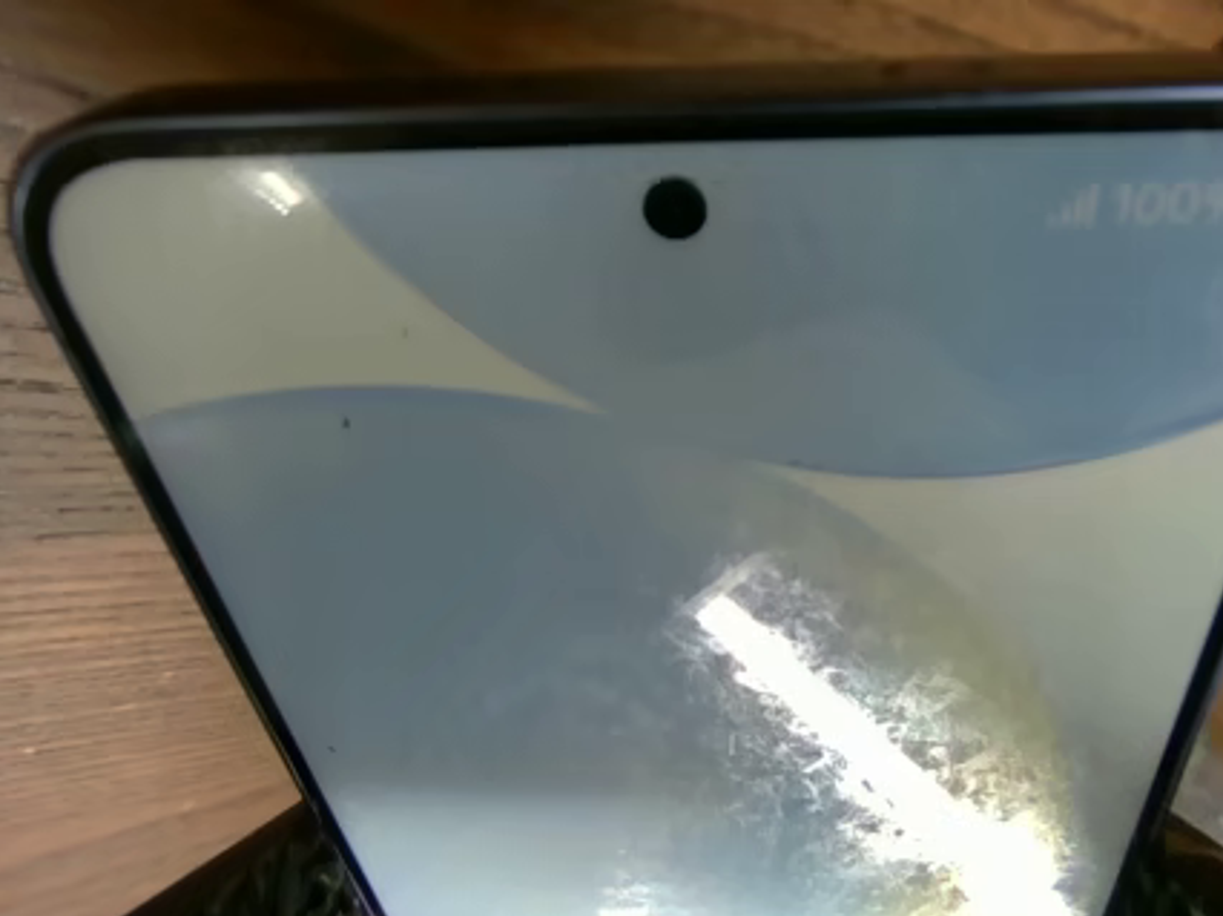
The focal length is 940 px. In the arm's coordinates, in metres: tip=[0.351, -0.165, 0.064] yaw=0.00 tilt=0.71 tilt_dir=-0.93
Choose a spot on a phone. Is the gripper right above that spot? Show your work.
Phone: at (716, 417)
Spot straight below the gripper: (745, 848)
Offset right in the picture ≈ 0.006 m, after correcting for the viewing angle (in raw pixels, the point is left of the landing spot)
Offset up in the picture ≈ 0.051 m
Picture right, in the arm's axes = (cos(yaw), sin(yaw)) = (cos(0.00), sin(0.00)) = (1.000, 0.000)
Picture up, in the arm's axes = (-sin(yaw), cos(yaw)) = (0.000, 1.000)
Move = offset right × picture right + offset up × picture up = 0.006 × (1.000, 0.000) + 0.051 × (0.000, 1.000) = (0.006, 0.051) m
Goal = tip + move = (0.351, -0.165) + (0.006, 0.051) = (0.357, -0.114) m
Length of the move = √(0.006² + 0.051²) = 0.051 m
Lined up (within 0.02 m)? 0.051 ≥ 0.02, so no
